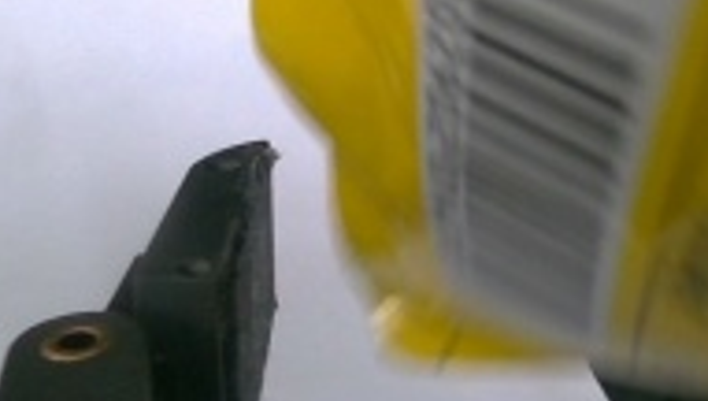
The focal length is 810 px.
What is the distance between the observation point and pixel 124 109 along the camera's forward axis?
0.915 feet

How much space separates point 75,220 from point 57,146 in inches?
1.39

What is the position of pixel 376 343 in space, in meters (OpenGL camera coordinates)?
(0.006, -0.037, -0.209)

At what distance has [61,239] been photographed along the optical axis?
0.248 m

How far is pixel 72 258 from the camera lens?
0.243 m

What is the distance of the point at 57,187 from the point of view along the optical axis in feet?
0.858

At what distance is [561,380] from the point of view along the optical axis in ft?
0.640

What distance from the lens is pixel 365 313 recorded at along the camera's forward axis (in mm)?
216

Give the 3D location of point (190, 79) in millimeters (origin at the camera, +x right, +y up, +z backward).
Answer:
(-57, 43, -282)

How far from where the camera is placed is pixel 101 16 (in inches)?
12.26

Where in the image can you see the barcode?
[535,168]

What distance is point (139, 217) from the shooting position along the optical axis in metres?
0.249
